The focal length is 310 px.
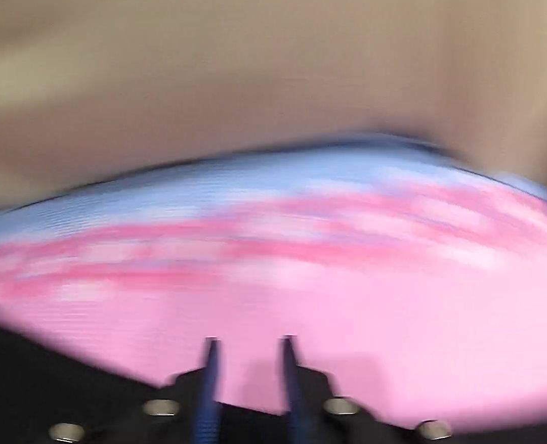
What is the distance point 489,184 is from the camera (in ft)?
1.16

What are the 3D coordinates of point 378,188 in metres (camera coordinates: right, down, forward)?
(0.117, -0.039, 0.334)

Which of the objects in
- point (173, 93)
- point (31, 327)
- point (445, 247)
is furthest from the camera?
point (173, 93)

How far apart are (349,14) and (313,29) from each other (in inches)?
1.77

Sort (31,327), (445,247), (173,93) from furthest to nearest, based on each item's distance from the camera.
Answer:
(173,93) → (445,247) → (31,327)

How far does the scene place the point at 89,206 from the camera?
334 mm

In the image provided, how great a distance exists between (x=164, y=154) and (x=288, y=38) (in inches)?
8.12

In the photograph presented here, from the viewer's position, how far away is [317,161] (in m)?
0.38

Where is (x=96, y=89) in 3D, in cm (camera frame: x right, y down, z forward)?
(-20.4, -16.7, 30.4)

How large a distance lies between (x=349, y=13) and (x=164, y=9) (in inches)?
7.64

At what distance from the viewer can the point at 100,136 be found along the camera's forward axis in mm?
342

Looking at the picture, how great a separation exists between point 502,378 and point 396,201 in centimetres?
20.9

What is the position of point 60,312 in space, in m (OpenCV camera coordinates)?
(-0.178, 0.070, 0.208)

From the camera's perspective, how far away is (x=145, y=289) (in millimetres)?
229

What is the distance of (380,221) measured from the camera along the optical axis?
28.9cm

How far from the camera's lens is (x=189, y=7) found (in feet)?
0.88

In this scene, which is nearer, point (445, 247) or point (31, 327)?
point (31, 327)

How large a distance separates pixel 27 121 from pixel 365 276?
0.43 meters

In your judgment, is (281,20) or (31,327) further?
(281,20)

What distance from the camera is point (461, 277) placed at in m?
0.23

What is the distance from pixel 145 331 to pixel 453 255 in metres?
0.27

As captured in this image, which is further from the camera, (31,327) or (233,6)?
(233,6)

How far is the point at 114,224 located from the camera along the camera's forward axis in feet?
0.98
